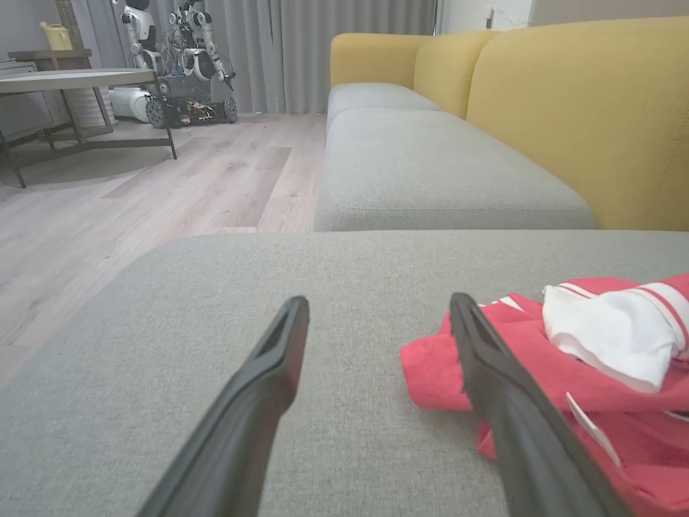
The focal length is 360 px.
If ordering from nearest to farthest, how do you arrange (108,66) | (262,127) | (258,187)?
(258,187)
(262,127)
(108,66)

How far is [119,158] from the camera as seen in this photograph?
7.293 feet

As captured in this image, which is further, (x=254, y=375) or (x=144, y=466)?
(x=144, y=466)

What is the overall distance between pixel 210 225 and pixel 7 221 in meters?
0.823

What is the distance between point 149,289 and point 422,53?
2.574 meters

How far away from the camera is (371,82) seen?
273.2cm

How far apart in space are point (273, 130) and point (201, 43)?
96.3 centimetres

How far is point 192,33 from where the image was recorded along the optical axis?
3045 millimetres

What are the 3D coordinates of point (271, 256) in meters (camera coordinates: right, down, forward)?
(-0.087, -0.002, 0.440)

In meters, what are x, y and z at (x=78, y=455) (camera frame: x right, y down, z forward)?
(-0.170, 0.126, 0.230)

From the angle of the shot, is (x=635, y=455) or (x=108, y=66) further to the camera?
(x=108, y=66)

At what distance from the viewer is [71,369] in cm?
30.0

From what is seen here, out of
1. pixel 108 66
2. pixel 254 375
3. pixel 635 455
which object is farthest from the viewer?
pixel 108 66

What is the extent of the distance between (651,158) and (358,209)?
554mm

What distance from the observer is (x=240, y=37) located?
341.9 centimetres

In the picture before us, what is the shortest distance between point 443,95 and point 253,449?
2123 millimetres

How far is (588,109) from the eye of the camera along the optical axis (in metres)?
0.774

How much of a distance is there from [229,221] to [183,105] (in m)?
2.107

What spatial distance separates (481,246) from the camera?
1.444ft

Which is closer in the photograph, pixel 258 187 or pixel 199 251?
pixel 199 251

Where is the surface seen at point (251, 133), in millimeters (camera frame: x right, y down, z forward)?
(-722, -977, 2896)

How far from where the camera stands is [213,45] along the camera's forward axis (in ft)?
10.181

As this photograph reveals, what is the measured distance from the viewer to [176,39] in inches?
121.76
